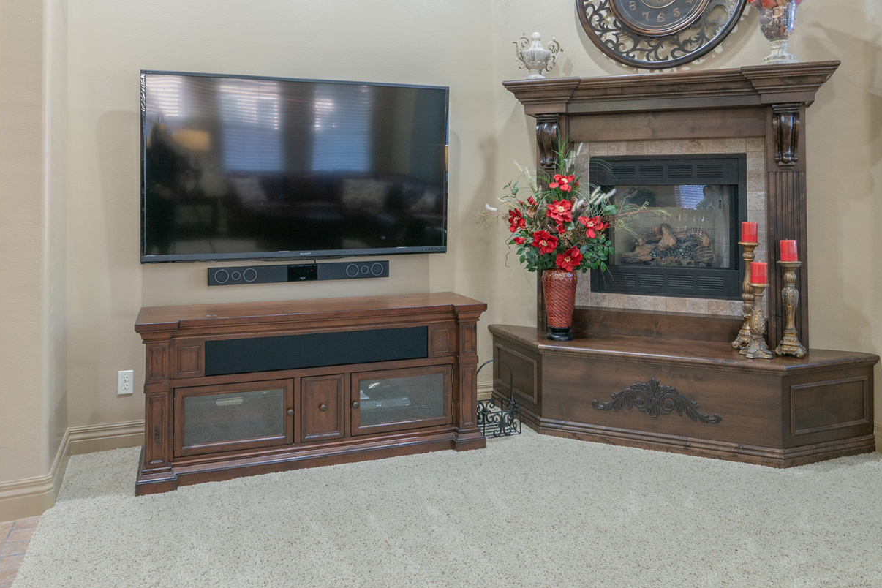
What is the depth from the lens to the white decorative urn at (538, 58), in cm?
363.5
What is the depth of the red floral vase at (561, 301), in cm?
345.1
